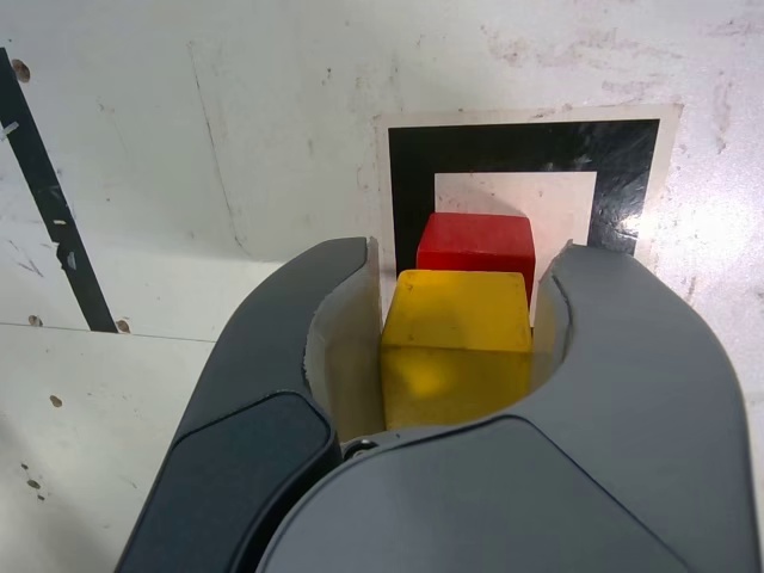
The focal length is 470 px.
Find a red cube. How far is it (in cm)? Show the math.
Pixel: (476, 242)
Edges: (425, 226), (534, 263)
Apparent size = sqrt((534 - 425)**2 + (263 - 226)**2) = 115 px
Actual size ~ 4.4 cm
Distance = focal length * actual size / apparent size = 470 * 4.4 / 115 = 18.0 cm
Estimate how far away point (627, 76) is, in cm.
15.9
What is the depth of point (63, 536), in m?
0.408
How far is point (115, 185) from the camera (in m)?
0.226
